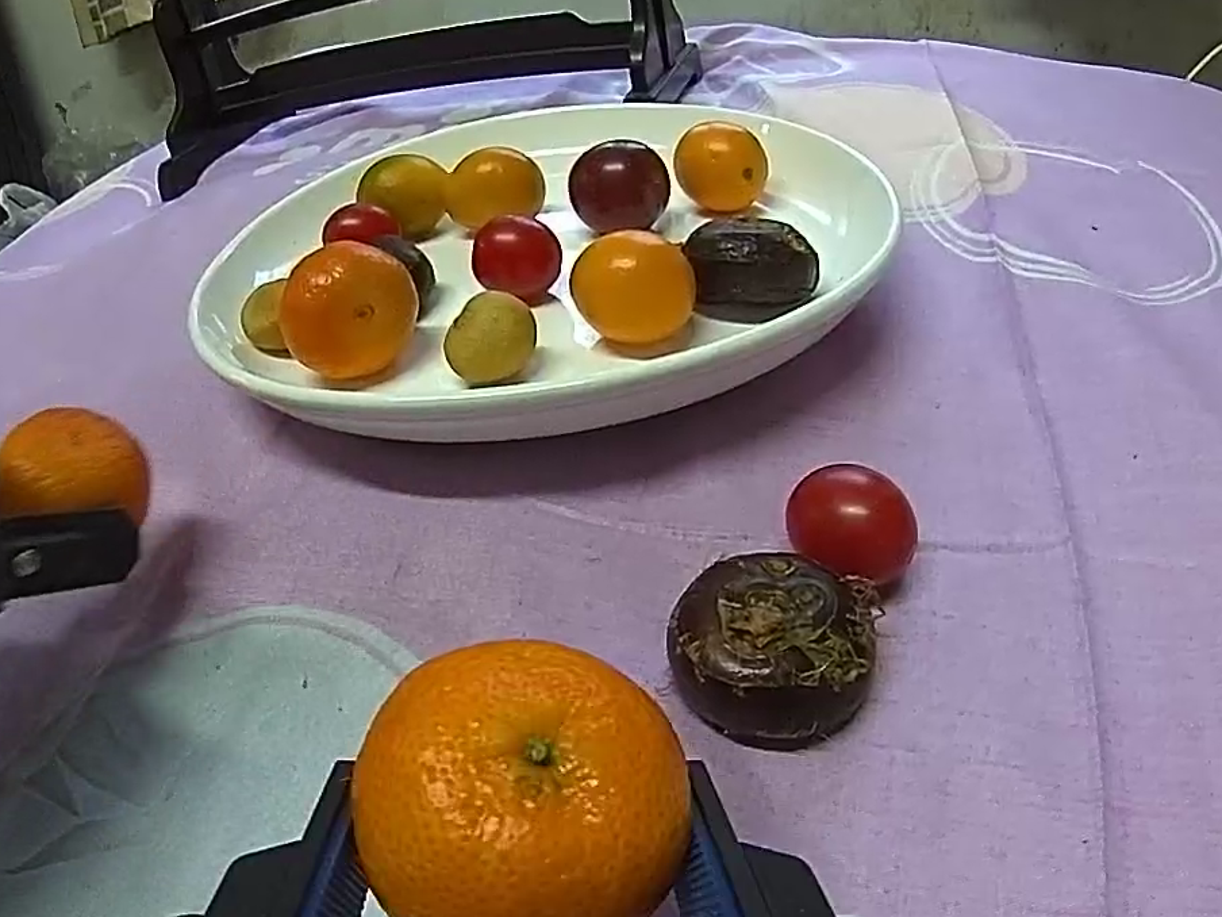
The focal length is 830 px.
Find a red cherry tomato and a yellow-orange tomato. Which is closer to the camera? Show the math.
Red cherry tomato: at (852, 521), depth ≈ 16.6 cm
Yellow-orange tomato: at (634, 283), depth ≈ 22.5 cm
Compare the depths: 16.6 < 22.5
Answer: red cherry tomato
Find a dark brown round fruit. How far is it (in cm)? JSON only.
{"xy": [619, 179], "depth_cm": 28.1}
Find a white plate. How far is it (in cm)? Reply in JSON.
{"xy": [829, 191], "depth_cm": 27.8}
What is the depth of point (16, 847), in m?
0.170
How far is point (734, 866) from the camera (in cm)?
9.0
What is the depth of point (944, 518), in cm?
18.8
